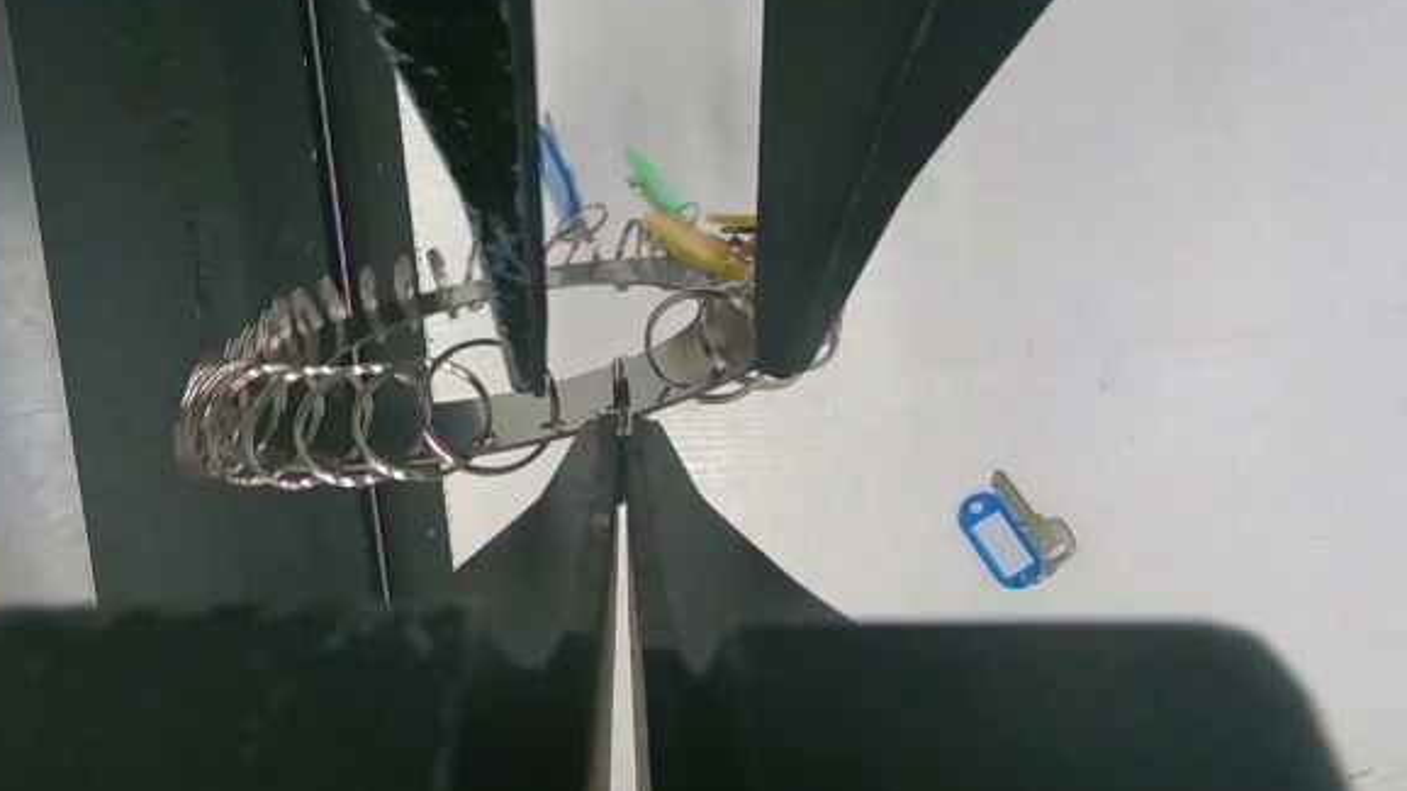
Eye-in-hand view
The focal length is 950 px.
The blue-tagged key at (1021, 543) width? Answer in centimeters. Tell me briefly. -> The real-world width of the blue-tagged key at (1021, 543) is close to 3.3 cm.
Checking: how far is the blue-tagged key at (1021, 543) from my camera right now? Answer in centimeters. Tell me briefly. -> The blue-tagged key at (1021, 543) lies at roughly 43.0 cm from the camera.
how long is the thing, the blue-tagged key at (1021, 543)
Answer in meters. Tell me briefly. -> The length of the blue-tagged key at (1021, 543) is about 0.052 m.
